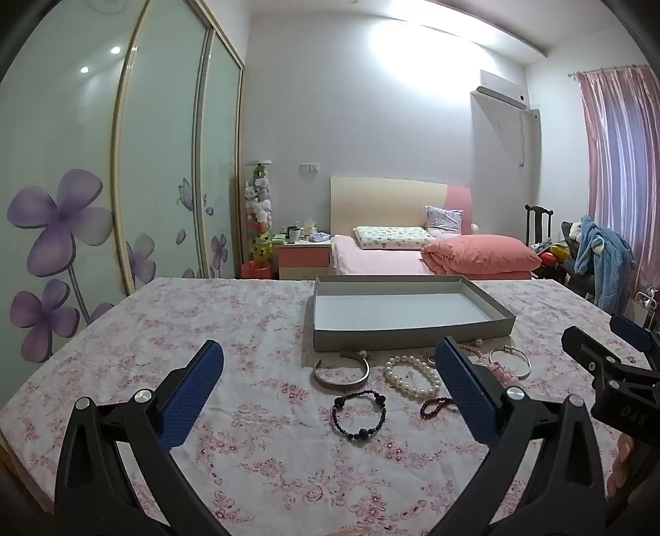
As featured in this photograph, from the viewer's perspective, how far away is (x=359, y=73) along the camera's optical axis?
195.7 centimetres

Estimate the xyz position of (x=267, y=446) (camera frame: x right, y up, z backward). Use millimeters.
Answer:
(-55, -158, -179)

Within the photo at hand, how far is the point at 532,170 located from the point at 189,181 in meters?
3.638

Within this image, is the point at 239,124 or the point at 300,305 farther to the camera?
the point at 239,124

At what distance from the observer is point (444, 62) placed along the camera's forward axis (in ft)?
6.232

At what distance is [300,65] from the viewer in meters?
1.906

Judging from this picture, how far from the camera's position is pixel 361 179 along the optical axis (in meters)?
2.236

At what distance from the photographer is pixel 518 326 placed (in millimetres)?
354

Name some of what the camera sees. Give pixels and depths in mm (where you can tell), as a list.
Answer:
- sliding wardrobe [123,185]: 734 mm
- white pearl bracelet [412,375]
- shallow grey box [408,332]: 315 mm
- nightstand [303,256]: 2127 mm
- silver cuff [342,373]: 283 mm
- bed [385,262]: 1670 mm

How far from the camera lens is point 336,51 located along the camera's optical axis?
186.8 cm

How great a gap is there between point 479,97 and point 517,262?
2149 millimetres

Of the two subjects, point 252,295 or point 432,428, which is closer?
point 432,428

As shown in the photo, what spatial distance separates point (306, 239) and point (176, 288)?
1.733 metres

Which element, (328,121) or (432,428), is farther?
(328,121)

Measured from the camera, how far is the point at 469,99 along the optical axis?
2041 millimetres

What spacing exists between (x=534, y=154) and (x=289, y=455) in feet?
12.132

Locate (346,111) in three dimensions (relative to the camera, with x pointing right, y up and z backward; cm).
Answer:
(16.1, 148.1, -208.4)

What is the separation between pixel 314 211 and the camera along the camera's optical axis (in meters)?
2.346
